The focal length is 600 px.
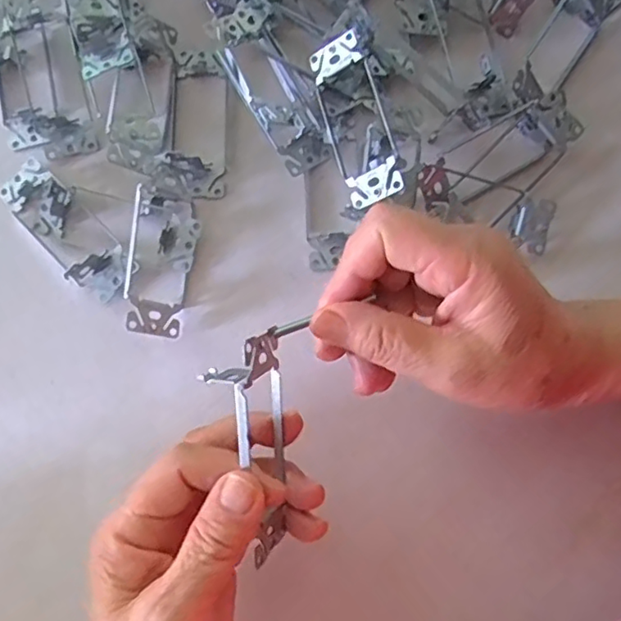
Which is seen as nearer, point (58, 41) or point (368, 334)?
point (368, 334)

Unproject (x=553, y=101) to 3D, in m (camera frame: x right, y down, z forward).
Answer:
(0.147, -0.127, 0.364)

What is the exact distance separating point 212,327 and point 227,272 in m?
0.036

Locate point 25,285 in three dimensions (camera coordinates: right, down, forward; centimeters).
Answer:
(-17.7, -1.5, 37.3)

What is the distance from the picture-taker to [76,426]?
0.353 meters

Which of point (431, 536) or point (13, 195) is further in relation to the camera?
point (13, 195)

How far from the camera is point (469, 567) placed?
33.0cm

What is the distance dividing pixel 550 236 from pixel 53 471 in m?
0.327

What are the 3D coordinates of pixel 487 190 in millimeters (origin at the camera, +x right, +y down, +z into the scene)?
(108, -73, 368)

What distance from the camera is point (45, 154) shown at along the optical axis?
0.386 metres

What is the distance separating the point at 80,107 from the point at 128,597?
0.299 metres

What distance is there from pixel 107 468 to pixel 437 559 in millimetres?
193

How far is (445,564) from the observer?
330 millimetres

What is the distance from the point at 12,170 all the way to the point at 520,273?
1.047 ft

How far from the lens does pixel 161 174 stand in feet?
1.204

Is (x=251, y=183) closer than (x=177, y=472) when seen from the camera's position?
No

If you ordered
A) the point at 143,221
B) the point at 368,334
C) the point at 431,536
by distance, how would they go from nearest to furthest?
1. the point at 368,334
2. the point at 431,536
3. the point at 143,221

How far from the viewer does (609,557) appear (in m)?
0.332

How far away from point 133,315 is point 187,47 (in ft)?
0.624

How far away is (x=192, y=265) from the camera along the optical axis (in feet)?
1.212

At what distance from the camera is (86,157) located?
0.388 m

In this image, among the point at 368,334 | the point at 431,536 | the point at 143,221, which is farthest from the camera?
the point at 143,221

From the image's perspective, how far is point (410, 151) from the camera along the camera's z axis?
0.377m
